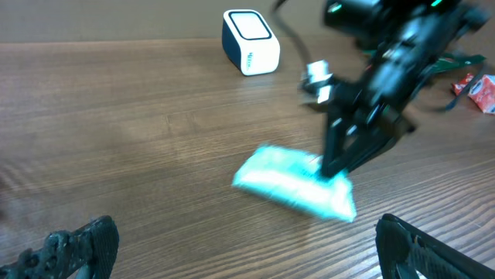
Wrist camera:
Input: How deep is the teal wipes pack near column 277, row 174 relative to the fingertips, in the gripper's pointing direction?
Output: The teal wipes pack near column 277, row 174 is 16.4 cm ahead.
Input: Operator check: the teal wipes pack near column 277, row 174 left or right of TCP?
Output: From what I can see, right.
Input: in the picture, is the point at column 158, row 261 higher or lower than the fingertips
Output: In the picture, the point at column 158, row 261 appears lower than the fingertips.
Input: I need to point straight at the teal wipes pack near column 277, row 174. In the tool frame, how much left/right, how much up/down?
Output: It's 3.3 cm right and 8.5 cm down in the gripper's frame.
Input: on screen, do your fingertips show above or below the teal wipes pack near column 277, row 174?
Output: In the photo, the fingertips are below the teal wipes pack near column 277, row 174.
